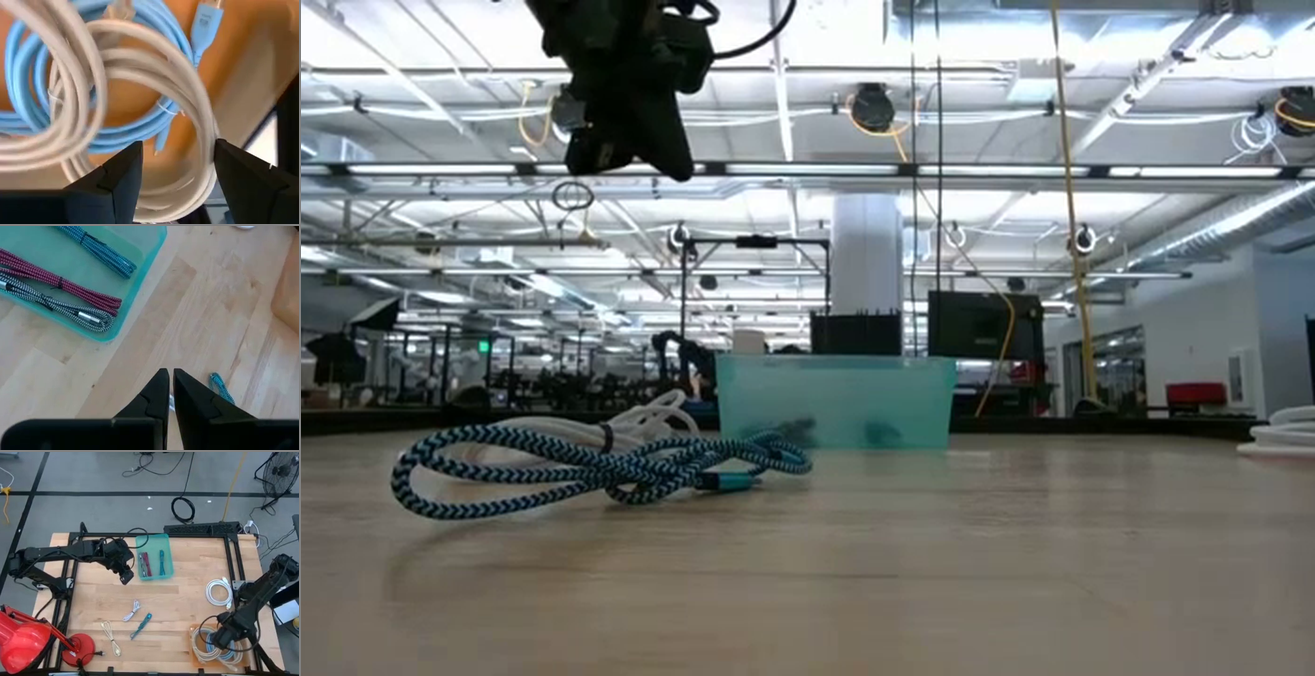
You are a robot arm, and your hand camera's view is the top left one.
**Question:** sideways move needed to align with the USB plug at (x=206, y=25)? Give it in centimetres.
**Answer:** 2.4 cm right.

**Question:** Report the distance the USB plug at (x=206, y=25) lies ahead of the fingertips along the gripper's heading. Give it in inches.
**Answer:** I'd say 2.3 in.

